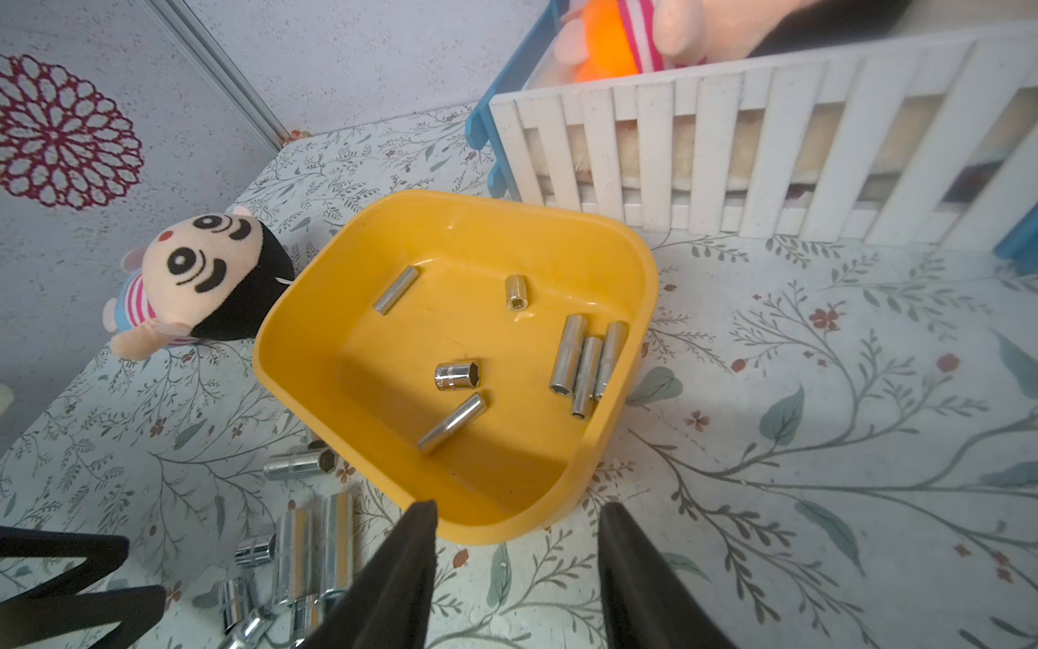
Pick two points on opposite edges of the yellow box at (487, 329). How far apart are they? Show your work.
Physical span ≈ 16.8 cm
Endpoints: (365, 475), (584, 214)
Apparent span = √((584 − 365)² + (475 − 214)²) = 341 px
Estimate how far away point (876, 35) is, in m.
0.182
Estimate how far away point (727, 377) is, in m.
0.199
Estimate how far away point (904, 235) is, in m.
0.199
